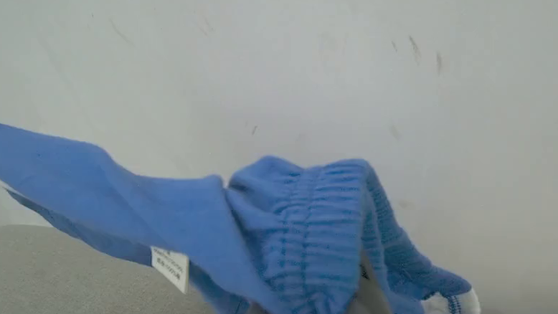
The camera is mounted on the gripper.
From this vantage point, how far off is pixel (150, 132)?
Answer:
Approximately 45.7 cm.
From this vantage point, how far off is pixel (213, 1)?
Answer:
Approximately 31.3 cm.
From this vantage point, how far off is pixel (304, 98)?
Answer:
Approximately 32.7 cm.
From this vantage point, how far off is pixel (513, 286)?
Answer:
Approximately 33.8 cm.
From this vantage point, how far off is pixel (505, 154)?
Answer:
Approximately 26.7 cm.
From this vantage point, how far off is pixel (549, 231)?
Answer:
Approximately 28.4 cm.
